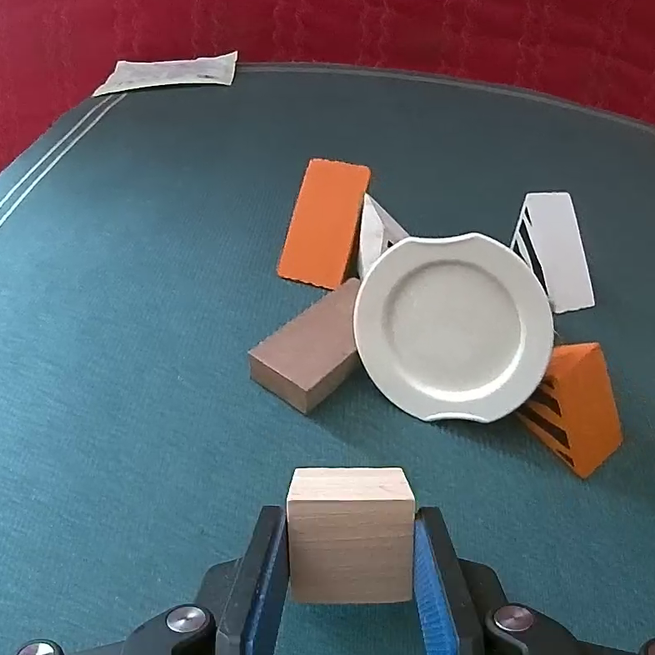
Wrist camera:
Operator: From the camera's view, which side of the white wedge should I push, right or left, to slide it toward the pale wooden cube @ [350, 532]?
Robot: right
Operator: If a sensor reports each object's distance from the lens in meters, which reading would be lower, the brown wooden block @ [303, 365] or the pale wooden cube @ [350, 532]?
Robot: the pale wooden cube
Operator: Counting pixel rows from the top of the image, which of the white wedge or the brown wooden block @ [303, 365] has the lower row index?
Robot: the white wedge
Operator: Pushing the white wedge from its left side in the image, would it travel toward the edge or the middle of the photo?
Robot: the edge
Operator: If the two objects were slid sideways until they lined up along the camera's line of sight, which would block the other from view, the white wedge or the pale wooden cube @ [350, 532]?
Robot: the pale wooden cube
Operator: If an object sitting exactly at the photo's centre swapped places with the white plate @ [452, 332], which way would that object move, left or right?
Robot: right
